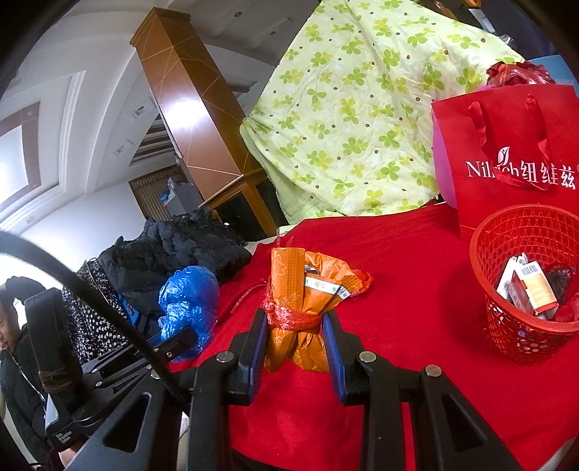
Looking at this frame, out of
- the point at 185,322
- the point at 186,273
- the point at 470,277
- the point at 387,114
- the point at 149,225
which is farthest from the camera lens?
the point at 149,225

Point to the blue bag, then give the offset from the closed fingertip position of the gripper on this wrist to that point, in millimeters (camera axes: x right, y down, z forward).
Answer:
(188, 304), offset (-103, 11, 66)

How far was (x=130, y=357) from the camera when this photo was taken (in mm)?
163

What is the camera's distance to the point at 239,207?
1282 millimetres

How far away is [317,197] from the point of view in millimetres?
1086

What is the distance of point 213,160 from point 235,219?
1.294ft

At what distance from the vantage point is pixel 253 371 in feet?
0.236

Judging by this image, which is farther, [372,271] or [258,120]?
[258,120]

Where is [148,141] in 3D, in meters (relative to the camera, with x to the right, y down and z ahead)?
(-2.693, -2.122, 3.085)

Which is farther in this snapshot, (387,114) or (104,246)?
(104,246)

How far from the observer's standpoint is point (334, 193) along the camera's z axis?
3.364ft

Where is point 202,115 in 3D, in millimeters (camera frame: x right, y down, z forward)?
(-539, -828, 1043)

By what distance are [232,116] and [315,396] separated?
1.490 meters

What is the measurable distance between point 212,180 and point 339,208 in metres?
0.784

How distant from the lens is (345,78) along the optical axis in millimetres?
844

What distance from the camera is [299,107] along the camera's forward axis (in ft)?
3.379

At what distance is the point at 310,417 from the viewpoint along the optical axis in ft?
0.892

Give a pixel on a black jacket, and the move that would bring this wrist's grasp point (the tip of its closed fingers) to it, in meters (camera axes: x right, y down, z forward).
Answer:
[173, 250], offset (-0.532, -0.059, 0.760)

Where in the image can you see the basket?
(524, 326)

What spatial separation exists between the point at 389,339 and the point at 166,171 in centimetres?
548.3
